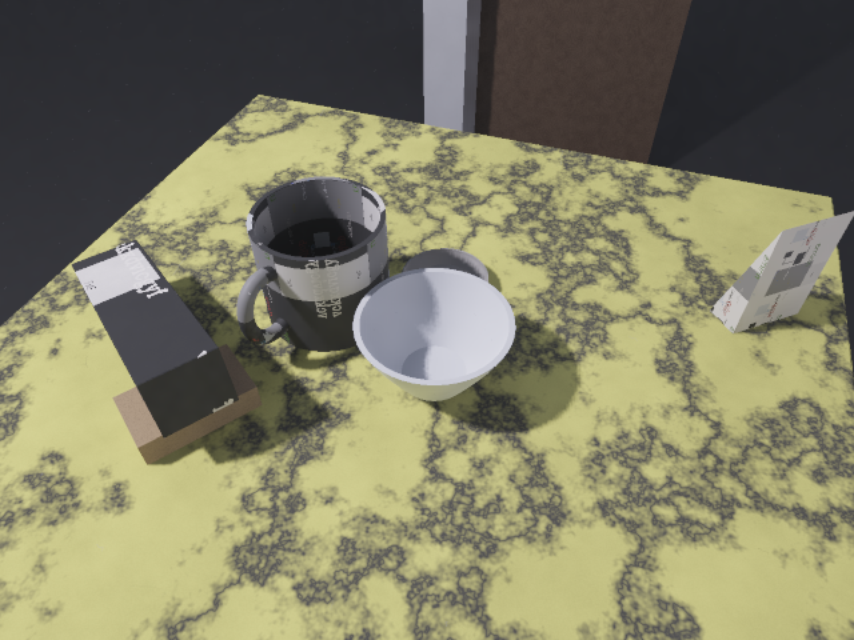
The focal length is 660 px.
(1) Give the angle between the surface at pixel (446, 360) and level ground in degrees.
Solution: 0 degrees
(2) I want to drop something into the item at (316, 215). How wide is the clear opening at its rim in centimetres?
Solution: 8.1 centimeters
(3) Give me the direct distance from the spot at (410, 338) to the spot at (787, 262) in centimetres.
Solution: 24.4 centimeters
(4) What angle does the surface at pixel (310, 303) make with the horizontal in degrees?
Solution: 90 degrees
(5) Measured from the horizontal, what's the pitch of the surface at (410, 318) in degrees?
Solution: 61 degrees
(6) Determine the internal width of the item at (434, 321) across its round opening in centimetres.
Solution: 9.0 centimeters
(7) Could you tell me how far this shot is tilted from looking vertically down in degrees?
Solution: 44 degrees
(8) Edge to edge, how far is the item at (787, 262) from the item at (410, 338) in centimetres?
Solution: 15.8 centimeters
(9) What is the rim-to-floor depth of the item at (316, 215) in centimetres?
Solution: 7.4 centimeters
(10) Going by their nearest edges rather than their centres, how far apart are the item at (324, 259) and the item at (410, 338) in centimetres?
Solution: 0.4 centimeters
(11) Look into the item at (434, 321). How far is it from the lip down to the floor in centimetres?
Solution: 4.6 centimeters
